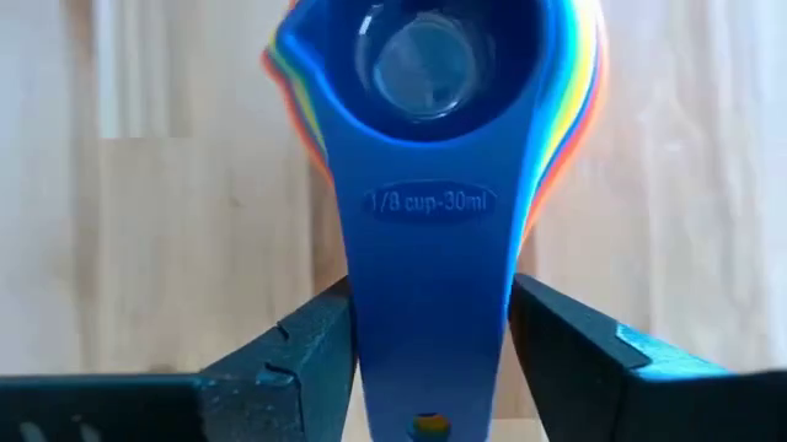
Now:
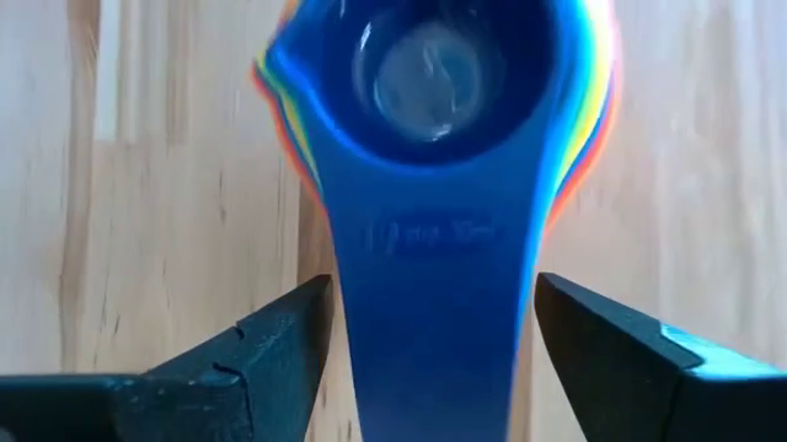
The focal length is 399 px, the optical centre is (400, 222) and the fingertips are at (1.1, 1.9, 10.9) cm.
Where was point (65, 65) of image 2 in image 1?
[63, 65]
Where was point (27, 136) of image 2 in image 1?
[26, 138]
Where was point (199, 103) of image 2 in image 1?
[203, 99]
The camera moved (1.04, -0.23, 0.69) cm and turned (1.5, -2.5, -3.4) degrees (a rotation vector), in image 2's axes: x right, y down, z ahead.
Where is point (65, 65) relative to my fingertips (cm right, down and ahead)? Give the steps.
Same point in image 1: (63, 65)
Lens distortion: small
With the camera's turn undone = (63, 65) rotated by (-1.5, 2.5, 3.4) degrees = (104, 64)
Shift in x = 104 - 65 = 39 px
Pixels from centre = 104 - 400 = -296 px
Depth = (focal length · move right - pixels from centre · move ahead) / shift = (399 · 1.04 - (-296) · 0.69) / 39 = (414.96 - (-204.24)) / 39 = 619.2 / 39 = 15.9 cm
Right of the camera ≈ -13.5 cm
Down from the camera ≈ -6.3 cm
From the fingertips = (right, down, depth) - fingertips = (-13.5, -6.3, 15.9) - (1.1, 1.9, 10.9) = (-14.6, -8.2, 5.0) cm
Between the fingers? no
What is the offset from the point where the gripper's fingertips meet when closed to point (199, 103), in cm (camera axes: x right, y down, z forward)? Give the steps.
Same point in image 1: (203, 99)
Lens distortion: small
With the camera's turn undone = (203, 99) rotated by (-1.5, 2.5, 3.4) degrees = (233, 102)
Shift in x = 233 - 199 = 34 px
Pixels from centre = 233 - 400 = -167 px
Depth = (focal length · move right - pixels from centre · move ahead) / shift = (399 · 1.04 - (-167) · 0.69) / 34 = (414.96 - (-115.23)) / 34 = 530.19 / 34 = 15.6 cm
Right of the camera = (x - centre x) · depth / focal length = (199 - 400) · 15.6 / 399 = -7.9 cm
Down from the camera = (y - centre y) · depth / focal length = (103 - 222) · 15.6 / 399 = -4.7 cm
From the fingertips = (right, down, depth) - fingertips = (-7.9, -4.7, 15.6) - (1.1, 1.9, 10.9) = (-9.0, -6.6, 4.7) cm
Between the fingers? no
